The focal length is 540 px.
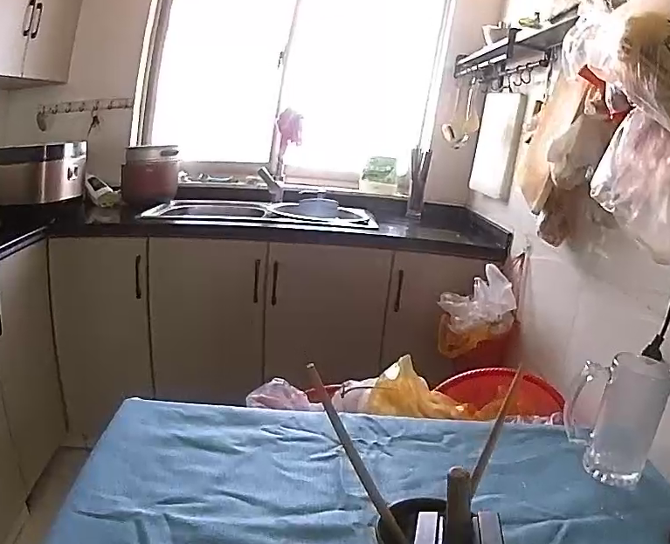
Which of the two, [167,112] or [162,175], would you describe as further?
[167,112]

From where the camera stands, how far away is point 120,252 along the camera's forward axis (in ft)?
5.103

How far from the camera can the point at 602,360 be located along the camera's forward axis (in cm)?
97.1

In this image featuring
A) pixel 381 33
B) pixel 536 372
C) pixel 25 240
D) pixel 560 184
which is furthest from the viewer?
pixel 381 33

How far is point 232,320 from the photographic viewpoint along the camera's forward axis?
1.624 m

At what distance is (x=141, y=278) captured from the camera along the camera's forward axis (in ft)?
5.182

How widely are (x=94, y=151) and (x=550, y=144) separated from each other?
1.724 metres

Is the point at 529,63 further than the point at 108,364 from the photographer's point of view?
No

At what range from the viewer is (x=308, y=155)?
7.074 feet

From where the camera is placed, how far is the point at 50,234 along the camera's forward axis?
1528 mm

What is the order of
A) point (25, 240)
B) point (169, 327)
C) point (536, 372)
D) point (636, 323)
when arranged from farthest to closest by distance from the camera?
point (169, 327) → point (25, 240) → point (536, 372) → point (636, 323)

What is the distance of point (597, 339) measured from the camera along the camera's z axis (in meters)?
1.000

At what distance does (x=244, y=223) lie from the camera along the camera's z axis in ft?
5.152

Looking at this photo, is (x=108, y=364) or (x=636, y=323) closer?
(x=636, y=323)

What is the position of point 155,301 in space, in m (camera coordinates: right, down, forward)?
(-0.558, 0.069, 1.599)

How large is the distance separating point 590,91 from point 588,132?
0.305ft

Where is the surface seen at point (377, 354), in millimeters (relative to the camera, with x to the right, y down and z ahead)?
(133, 255, 1656)

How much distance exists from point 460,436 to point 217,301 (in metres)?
1.096

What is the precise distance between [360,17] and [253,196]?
831 millimetres

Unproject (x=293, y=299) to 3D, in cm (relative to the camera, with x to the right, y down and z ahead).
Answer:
(-12.3, 8.1, 160.9)

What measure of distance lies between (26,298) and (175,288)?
47.3cm

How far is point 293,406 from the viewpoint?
1.035 metres

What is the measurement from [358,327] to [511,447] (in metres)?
1.018
